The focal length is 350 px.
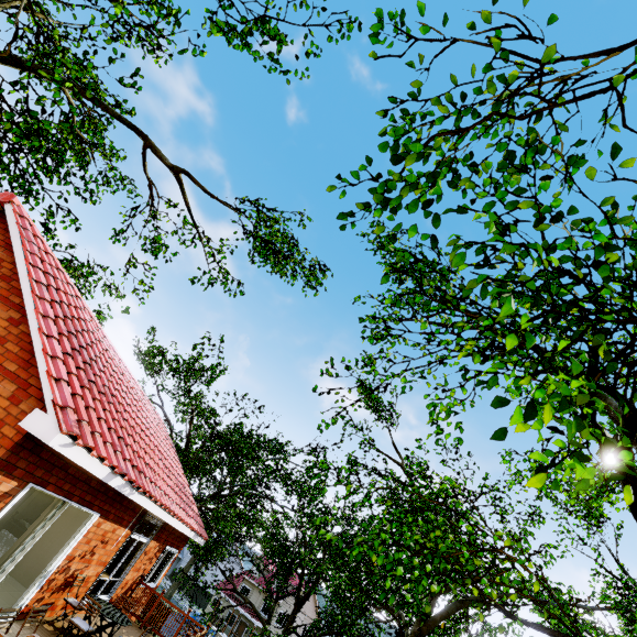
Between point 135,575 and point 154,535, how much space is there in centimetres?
158

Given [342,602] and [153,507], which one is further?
[342,602]

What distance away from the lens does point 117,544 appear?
9.74 meters

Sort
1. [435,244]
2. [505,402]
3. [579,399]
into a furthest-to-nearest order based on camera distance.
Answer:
[435,244], [579,399], [505,402]

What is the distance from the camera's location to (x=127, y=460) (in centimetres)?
783

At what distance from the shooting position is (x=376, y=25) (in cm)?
406

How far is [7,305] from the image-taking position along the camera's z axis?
22.5 ft

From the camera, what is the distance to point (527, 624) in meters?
5.15

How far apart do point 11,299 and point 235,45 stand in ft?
23.4

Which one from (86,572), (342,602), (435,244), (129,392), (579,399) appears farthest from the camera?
(342,602)

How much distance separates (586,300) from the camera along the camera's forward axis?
3456mm

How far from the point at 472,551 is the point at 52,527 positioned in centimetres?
1075

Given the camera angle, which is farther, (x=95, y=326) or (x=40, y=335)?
(x=95, y=326)

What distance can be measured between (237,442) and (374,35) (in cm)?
2176

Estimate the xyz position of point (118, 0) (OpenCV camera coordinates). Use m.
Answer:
(-3.92, -6.24, 6.93)

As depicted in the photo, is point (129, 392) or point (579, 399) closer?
point (579, 399)

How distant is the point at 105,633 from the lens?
8479 mm

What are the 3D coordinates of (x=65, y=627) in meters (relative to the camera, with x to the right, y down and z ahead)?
(-5.62, 6.87, 7.92)

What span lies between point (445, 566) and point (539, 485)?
4.61 meters

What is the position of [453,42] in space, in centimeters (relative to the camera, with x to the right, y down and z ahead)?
(140, -286, 362)

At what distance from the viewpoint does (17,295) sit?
703 cm

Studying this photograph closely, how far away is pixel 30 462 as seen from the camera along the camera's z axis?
5797 mm

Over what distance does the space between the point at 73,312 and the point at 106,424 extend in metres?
3.00
